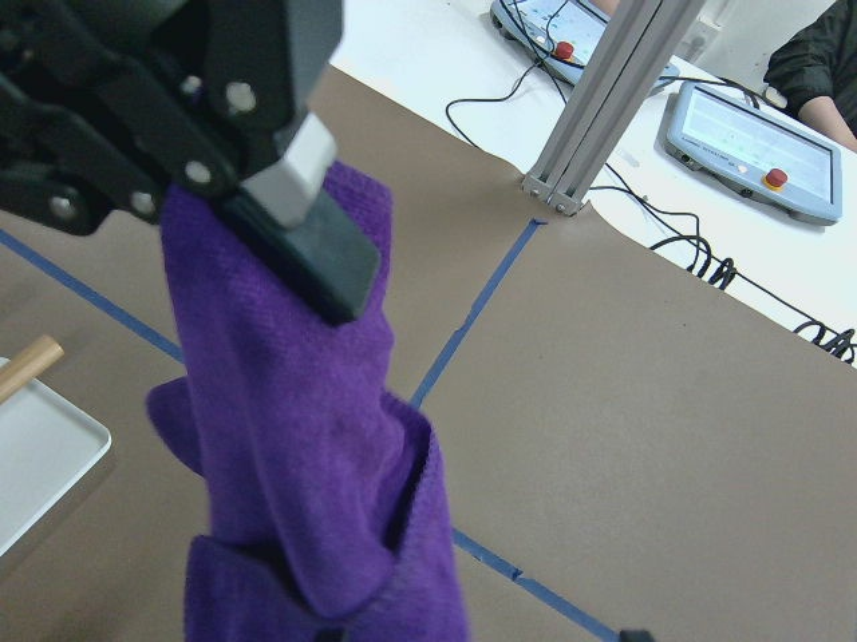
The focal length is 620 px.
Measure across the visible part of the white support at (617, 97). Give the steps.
Physical size ~ 5.9 cm
Opposite edges: (582, 76), (637, 109)
Size in pixels = sqrt((637 - 582)**2 + (109 - 76)**2) = 64 px
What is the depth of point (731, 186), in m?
0.968
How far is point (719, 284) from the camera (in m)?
0.747
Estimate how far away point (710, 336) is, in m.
0.634
